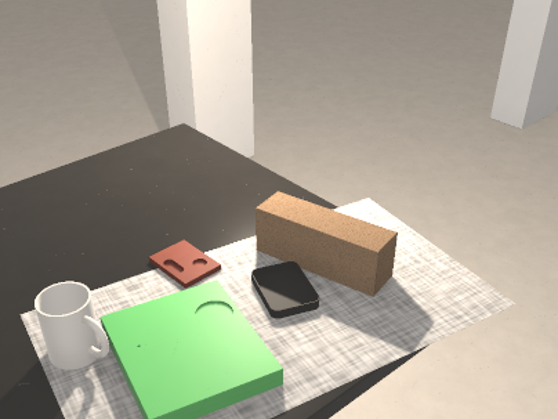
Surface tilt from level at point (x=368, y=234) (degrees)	0
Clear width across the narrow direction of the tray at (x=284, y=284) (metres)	0.072
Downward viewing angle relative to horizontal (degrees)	32
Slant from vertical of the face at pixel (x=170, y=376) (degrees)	90
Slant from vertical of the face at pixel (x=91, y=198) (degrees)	90
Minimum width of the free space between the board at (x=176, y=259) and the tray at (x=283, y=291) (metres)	0.055
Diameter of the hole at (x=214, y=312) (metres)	0.053
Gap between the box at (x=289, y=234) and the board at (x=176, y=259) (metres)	0.074
